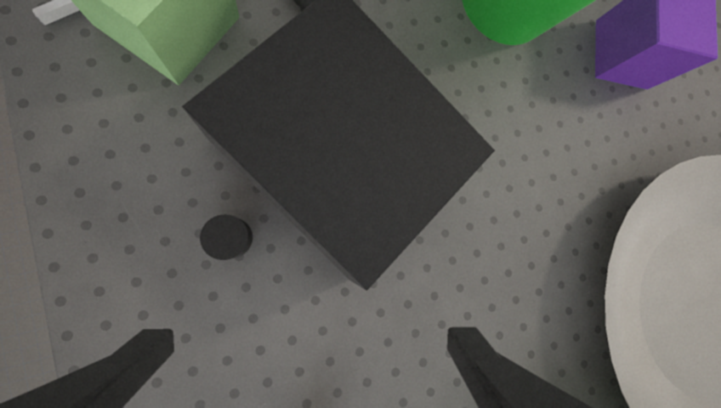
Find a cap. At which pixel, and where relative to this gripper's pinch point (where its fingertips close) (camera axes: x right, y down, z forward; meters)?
(225,237), offset (-0.048, -0.025, 0.058)

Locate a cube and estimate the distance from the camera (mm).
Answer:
[655, 40], 198 mm

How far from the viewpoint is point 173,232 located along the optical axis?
0.577 feet

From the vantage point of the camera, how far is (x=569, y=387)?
20.8 cm

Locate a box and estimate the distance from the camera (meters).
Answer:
(341, 136), 0.150 meters

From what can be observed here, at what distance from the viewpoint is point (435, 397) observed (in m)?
0.192

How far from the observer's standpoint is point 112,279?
16.8 centimetres

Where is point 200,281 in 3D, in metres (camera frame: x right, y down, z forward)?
(-0.081, 0.039, 0.176)

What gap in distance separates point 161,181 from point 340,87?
0.105 metres

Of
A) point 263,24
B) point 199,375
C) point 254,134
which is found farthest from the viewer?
point 263,24

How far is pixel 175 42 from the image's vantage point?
16.0 centimetres

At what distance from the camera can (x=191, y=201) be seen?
0.179m

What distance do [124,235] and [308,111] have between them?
11.2 centimetres

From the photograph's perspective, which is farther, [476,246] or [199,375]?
[476,246]

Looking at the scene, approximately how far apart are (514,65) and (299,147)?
164 millimetres

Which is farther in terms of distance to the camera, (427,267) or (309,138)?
(427,267)

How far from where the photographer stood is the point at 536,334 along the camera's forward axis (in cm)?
20.8

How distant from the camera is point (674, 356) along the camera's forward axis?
0.720ft

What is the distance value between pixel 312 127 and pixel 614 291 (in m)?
0.193

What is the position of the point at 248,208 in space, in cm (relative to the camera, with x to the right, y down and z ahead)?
(-5.9, 0.2, 18.4)
